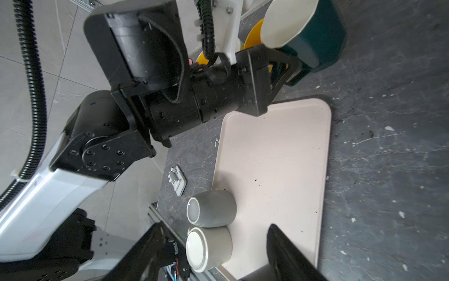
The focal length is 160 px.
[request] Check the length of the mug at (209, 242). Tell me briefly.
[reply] Looks like 4.3 inches.
